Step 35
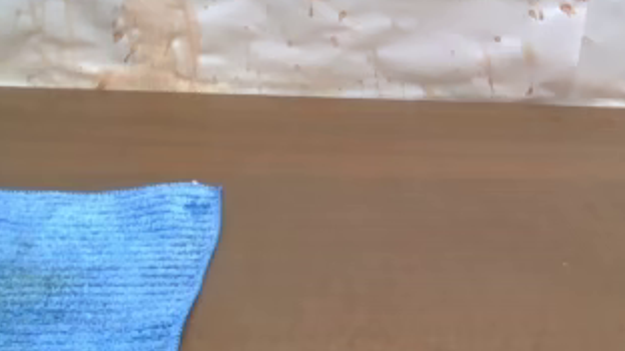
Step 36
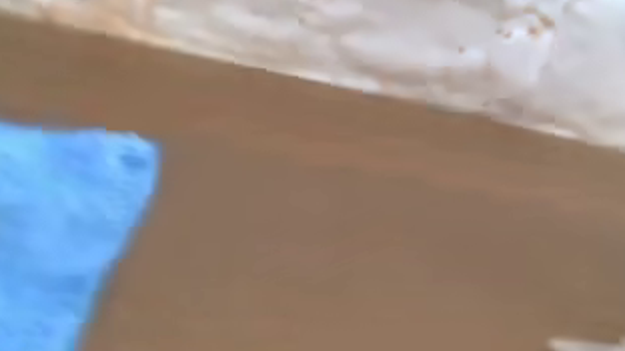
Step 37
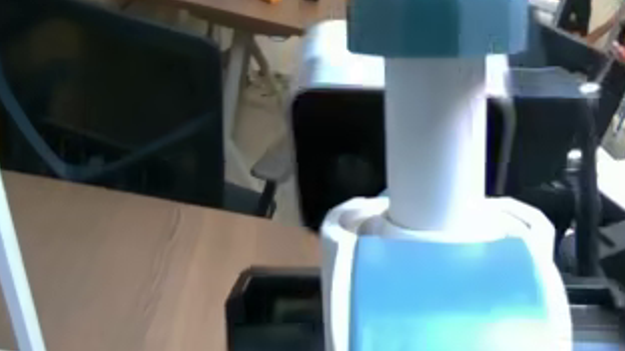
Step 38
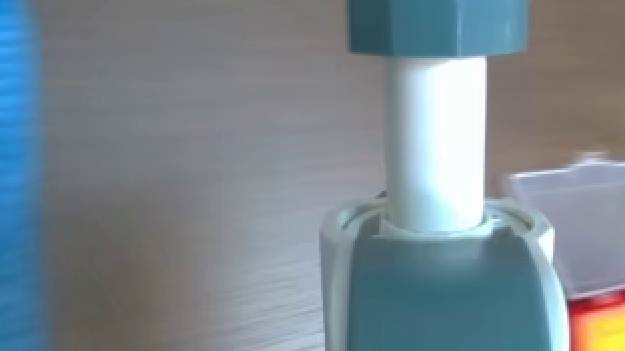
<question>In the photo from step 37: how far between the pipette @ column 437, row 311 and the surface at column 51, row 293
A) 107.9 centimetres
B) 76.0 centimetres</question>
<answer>B</answer>
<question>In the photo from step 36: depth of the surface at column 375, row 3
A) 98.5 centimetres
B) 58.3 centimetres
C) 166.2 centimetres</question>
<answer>B</answer>
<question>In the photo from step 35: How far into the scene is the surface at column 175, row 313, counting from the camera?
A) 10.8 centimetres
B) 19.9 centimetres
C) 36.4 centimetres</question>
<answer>C</answer>
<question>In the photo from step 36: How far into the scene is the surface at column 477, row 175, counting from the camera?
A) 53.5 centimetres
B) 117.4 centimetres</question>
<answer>A</answer>
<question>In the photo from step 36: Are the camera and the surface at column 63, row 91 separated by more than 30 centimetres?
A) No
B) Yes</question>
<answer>B</answer>
